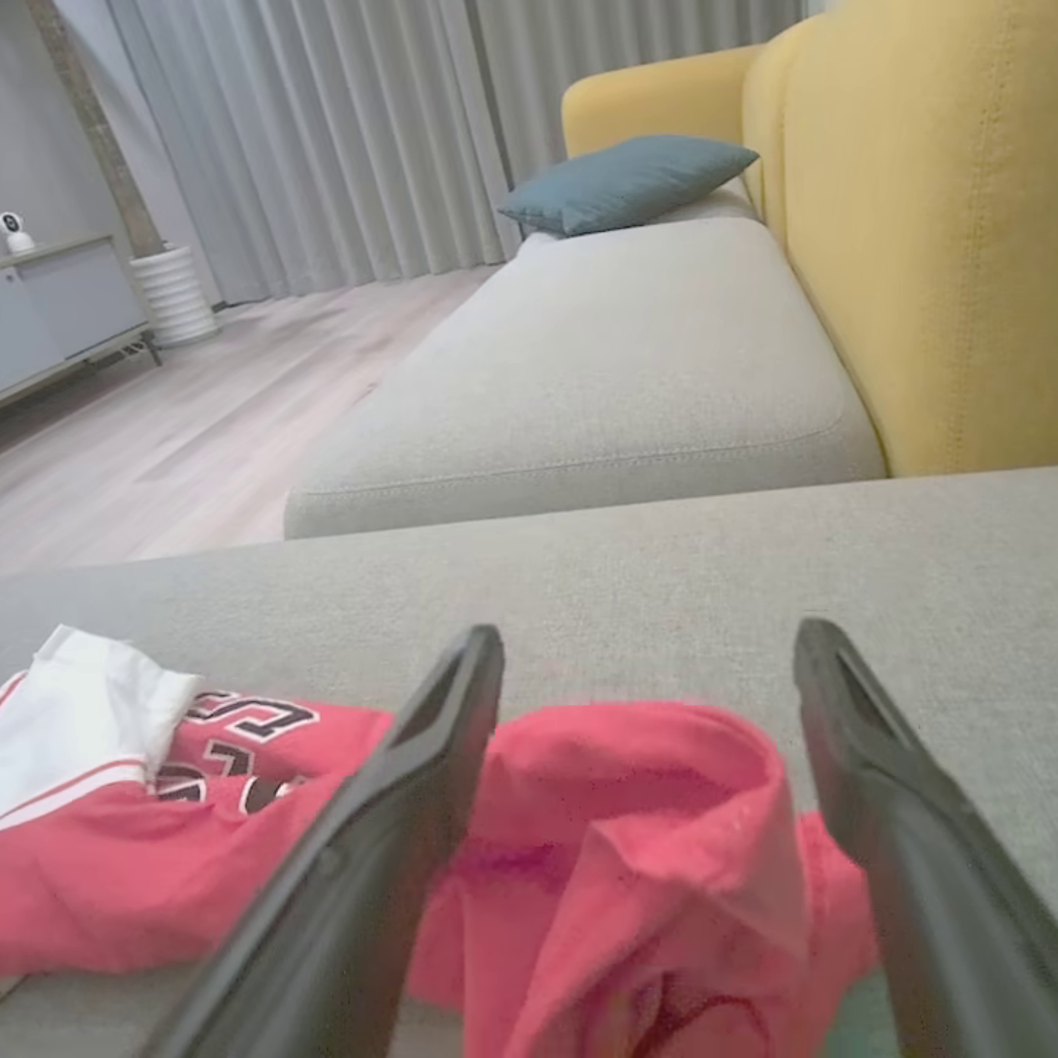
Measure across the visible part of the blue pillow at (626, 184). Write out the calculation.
True size ~ 52.9 cm
Endpoints: (519, 220), (739, 147)
Size in pixels = sqrt((739 - 519)**2 + (220 - 147)**2) = 232 px
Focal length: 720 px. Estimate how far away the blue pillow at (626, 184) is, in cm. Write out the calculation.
Distance from the camera = focal length * true size / size in pixels = 720 * 52.9 / 232 = 164.2 cm
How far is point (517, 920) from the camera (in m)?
0.18
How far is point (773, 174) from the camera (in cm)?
151.9
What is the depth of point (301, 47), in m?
3.16
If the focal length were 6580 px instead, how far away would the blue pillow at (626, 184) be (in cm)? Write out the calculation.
Distance from the camera = focal length * true size / size in pixels = 6580 * 52.9 / 232 = 1500.4 cm
